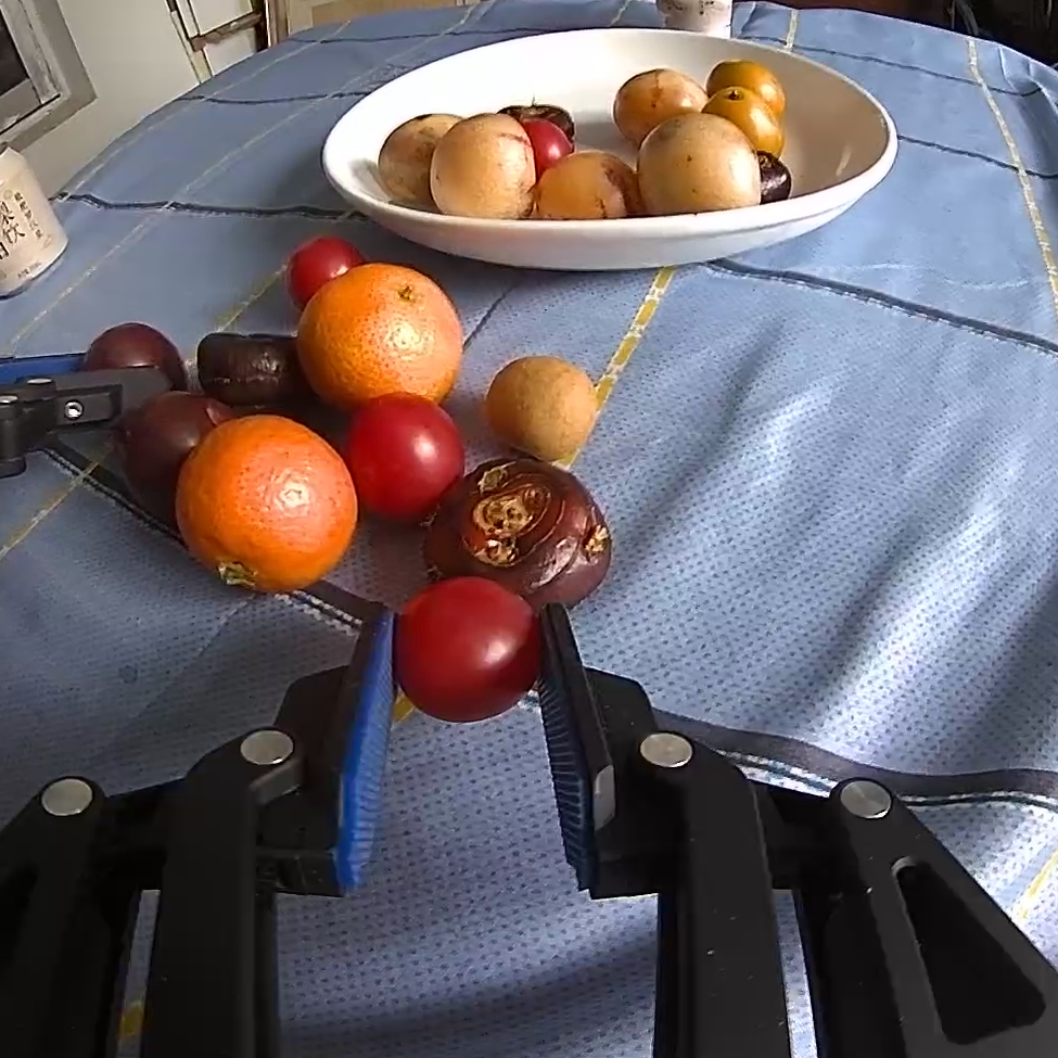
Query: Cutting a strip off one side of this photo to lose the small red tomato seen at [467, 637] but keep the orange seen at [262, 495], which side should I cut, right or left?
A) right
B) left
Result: A
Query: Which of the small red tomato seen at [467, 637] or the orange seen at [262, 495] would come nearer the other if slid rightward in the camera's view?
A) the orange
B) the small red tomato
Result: A
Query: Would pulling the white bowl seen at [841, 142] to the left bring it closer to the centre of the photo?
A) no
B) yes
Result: B
